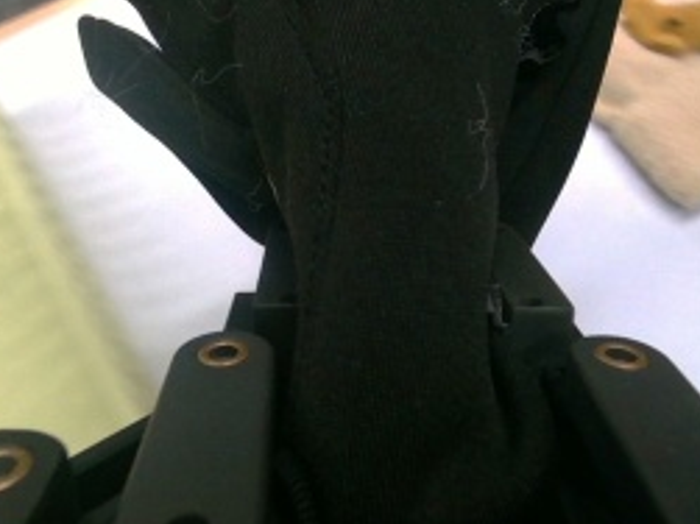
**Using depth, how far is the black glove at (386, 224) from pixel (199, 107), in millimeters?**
Straight line: 66 millimeters.

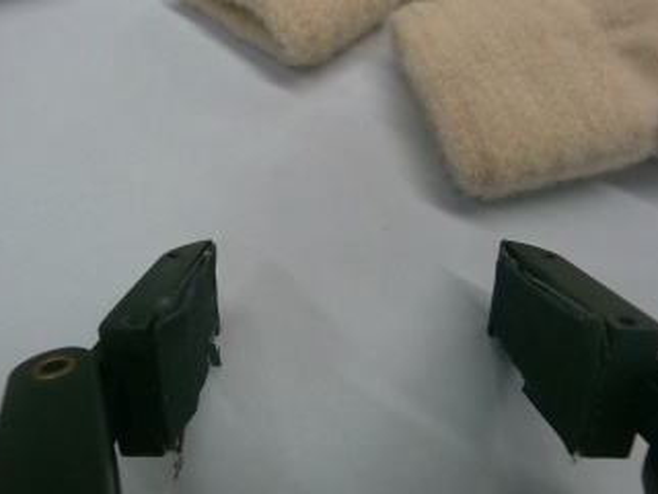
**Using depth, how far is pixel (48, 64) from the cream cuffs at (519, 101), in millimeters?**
Straight line: 157 millimeters.

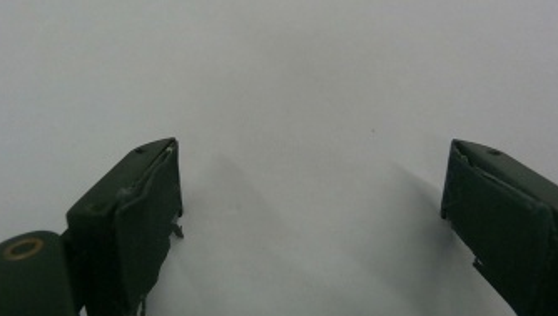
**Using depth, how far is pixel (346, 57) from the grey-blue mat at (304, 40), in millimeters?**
Straight line: 18 millimeters.

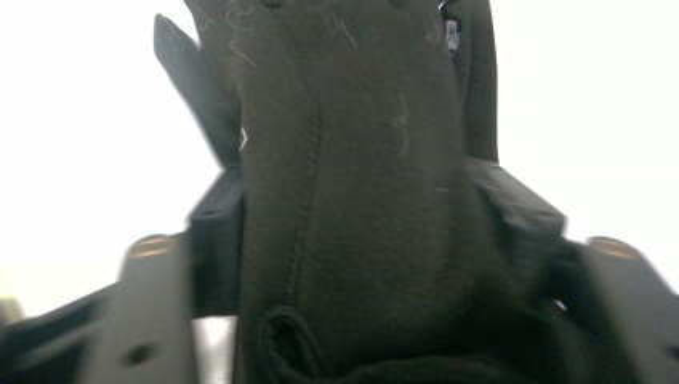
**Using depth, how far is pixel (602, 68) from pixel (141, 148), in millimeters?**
Straight line: 168 millimeters.

